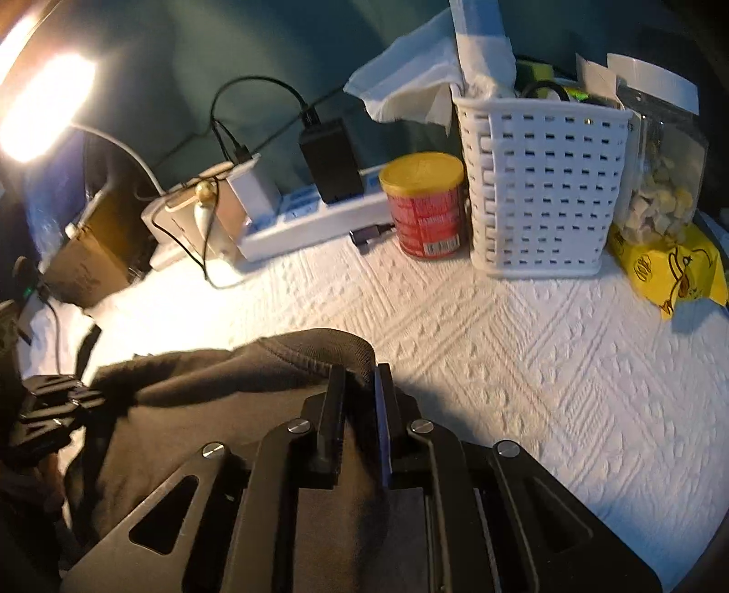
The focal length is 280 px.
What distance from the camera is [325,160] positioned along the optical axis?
0.677 feet

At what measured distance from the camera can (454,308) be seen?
6.61 inches

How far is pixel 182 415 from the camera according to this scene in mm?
137

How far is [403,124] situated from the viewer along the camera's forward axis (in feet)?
0.691

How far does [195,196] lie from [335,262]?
6.59 inches

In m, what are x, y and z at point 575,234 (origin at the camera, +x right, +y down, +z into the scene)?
(0.127, -0.039, 0.128)

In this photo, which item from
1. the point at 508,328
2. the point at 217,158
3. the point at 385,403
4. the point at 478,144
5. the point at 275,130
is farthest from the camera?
the point at 217,158

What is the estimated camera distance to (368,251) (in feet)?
0.737

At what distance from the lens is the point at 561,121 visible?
8.4 cm

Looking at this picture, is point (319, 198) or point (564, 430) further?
point (319, 198)

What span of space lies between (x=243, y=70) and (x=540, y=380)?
31.6 cm

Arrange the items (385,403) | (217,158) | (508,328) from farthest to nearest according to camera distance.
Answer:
1. (217,158)
2. (508,328)
3. (385,403)

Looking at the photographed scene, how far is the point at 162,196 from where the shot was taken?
0.327 meters

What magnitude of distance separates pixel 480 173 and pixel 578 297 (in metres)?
0.101

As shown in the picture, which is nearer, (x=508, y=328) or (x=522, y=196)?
(x=522, y=196)

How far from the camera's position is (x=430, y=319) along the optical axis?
6.62 inches

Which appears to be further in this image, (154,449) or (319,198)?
(319,198)

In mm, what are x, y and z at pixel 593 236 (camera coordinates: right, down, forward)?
(140, -38, 124)

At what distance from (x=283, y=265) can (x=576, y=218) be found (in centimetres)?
22.9

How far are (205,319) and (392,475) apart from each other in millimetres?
229

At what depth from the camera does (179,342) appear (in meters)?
0.225

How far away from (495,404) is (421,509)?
63 millimetres

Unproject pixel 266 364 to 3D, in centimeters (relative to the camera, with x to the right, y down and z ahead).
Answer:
(-4.8, 3.2, 13.7)
